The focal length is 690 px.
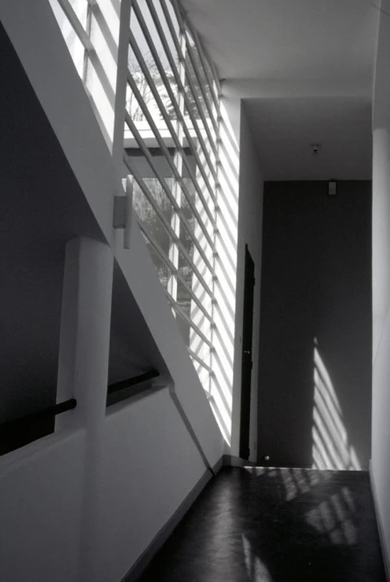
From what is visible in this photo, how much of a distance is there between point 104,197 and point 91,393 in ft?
2.15

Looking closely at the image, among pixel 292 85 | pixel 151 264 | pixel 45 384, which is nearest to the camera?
pixel 292 85

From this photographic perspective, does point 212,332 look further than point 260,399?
No

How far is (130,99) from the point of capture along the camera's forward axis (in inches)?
88.7

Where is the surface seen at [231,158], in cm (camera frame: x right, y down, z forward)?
(28, -103, 543)

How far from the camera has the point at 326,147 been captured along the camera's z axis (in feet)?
22.2

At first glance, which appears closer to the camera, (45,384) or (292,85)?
(292,85)

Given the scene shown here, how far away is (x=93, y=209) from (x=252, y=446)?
5636 millimetres

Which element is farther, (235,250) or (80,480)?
(235,250)

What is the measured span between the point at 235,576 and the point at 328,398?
4878mm

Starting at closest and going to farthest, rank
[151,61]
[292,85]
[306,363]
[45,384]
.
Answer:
[151,61] < [292,85] < [45,384] < [306,363]

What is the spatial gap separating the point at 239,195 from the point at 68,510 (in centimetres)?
398

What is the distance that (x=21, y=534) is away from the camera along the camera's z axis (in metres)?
1.76

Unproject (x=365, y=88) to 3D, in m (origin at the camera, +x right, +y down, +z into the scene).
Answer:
(1.12, -1.32, 4.57)

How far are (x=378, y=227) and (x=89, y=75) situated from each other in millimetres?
3972

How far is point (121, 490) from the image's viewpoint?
2679 millimetres

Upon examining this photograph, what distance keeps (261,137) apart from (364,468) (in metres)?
3.69

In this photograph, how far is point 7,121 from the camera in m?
1.72

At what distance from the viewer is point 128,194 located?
2283mm

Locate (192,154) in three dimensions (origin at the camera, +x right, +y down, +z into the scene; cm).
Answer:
(-2, -79, 402)

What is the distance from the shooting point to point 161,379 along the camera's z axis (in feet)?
11.6

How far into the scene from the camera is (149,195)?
10.4ft

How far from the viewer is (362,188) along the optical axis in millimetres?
7979
